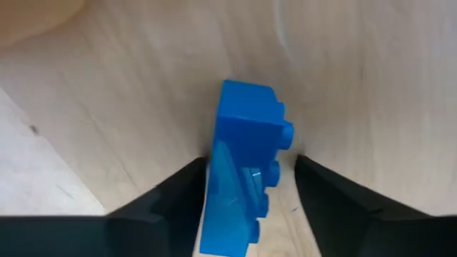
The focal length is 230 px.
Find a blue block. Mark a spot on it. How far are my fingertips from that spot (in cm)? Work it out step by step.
Where the fingertips would meet: pixel (251, 171), depth ≈ 11.0 cm
Blue block: pixel (253, 131), depth ≈ 7.9 cm
Ahead = object depth - fingertip depth = 7.9 - 11.0 = -3.1 cm
Right of the fingertips ≈ -0.2 cm
Down from the fingertips ≈ -1.9 cm
Distance = √(ahead² + right² + down²) = √((-3.1)² + (-0.2)² + (-1.9)²) = 3.6 cm
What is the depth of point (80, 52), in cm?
9.5
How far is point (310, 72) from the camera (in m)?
0.097
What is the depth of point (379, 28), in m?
0.088
